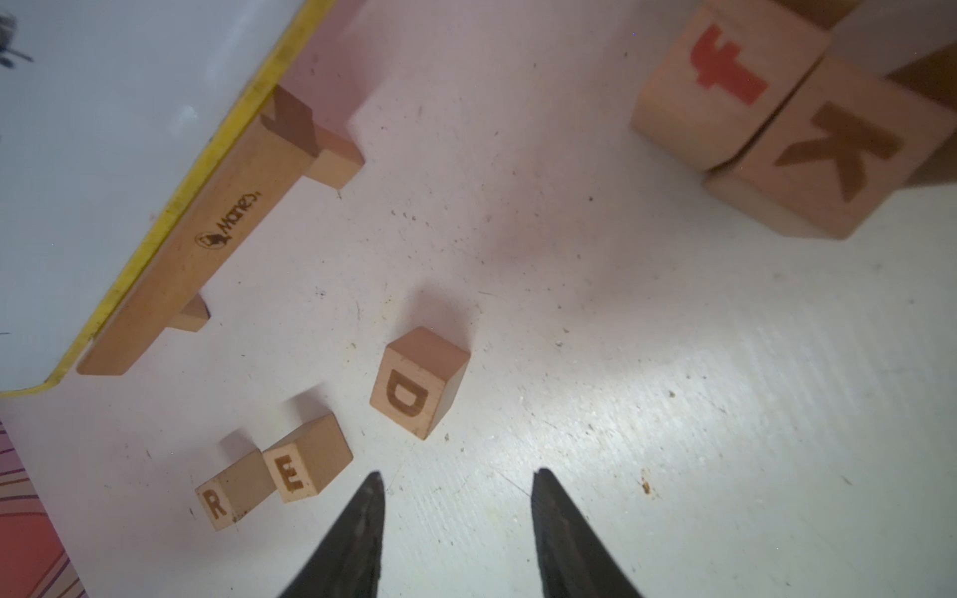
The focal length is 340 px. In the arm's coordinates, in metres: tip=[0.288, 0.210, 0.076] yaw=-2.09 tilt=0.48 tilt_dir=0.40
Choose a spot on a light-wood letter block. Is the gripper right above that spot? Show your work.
Light-wood letter block: pixel (742, 55)
Spot straight below the gripper: (522, 390)
Gap right in the picture ~ 0.061 m
Gap up in the picture ~ 0.109 m
Picture right, in the arm's axes = (cos(yaw), sin(yaw)) = (cos(-2.09), sin(-2.09)) = (-0.496, -0.868)
Picture up, in the arm's axes = (-sin(yaw), cos(yaw)) = (0.868, -0.496)
Move = gap right * picture right + gap up * picture up = 0.061 * (-0.496, -0.868) + 0.109 * (0.868, -0.496) = (0.064, -0.107) m
Target = tip + move = (0.288, 0.210) + (0.064, -0.107) = (0.352, 0.103) m
Distance to move = sqrt(0.064**2 + (-0.107)**2) = 0.125 m
Lined up (within 0.02 m)? 0.125 >= 0.02, so no
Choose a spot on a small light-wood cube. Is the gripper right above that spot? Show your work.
Small light-wood cube: pixel (423, 364)
Spot straight below the gripper: (522, 390)
Gap right in the picture ~ -0.035 m
Gap up in the picture ~ 0.017 m
Picture right, in the arm's axes = (cos(yaw), sin(yaw)) = (cos(-2.09), sin(-2.09)) = (-0.496, -0.868)
Picture up, in the arm's axes = (-sin(yaw), cos(yaw)) = (0.868, -0.496)
Move = gap right * picture right + gap up * picture up = -0.035 * (-0.496, -0.868) + 0.017 * (0.868, -0.496) = (0.032, 0.022) m
Target = tip + move = (0.288, 0.210) + (0.032, 0.022) = (0.320, 0.232) m
Distance to move = sqrt(0.032**2 + 0.022**2) = 0.039 m
Lined up (within 0.02 m)? 0.039 >= 0.02, so no
